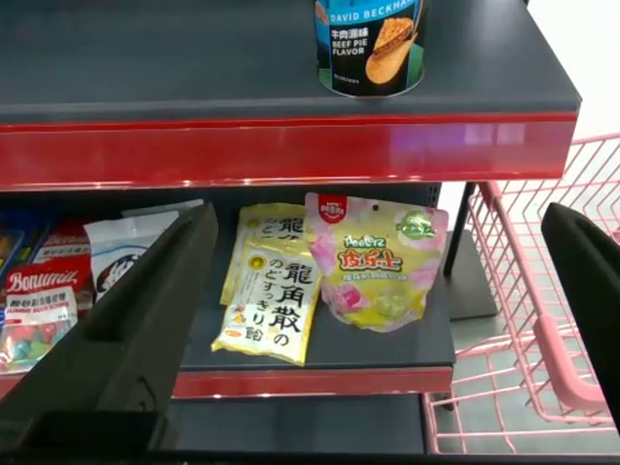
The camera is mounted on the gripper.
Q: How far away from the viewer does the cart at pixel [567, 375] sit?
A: 33.6cm.
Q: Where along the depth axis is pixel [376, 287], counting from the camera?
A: 55.6cm.
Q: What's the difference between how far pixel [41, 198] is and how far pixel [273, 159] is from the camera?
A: 46.0cm.
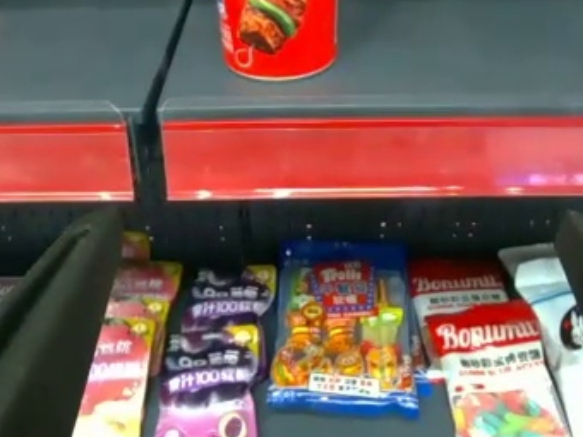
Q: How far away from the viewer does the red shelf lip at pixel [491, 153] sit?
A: 32.4cm.
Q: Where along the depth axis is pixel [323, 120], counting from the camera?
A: 32.2cm.
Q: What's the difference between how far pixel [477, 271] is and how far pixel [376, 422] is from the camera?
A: 12.1cm.
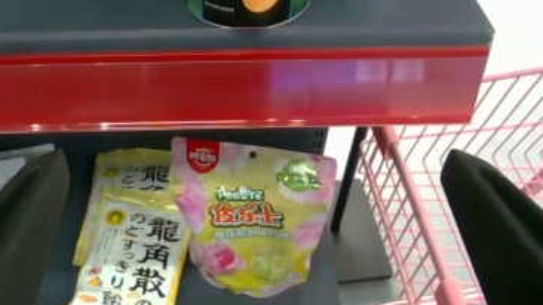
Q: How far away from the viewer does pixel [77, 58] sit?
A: 25.3cm.
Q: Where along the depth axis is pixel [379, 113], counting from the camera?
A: 28.8cm.
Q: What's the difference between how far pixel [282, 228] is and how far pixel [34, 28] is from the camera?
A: 28.9cm.
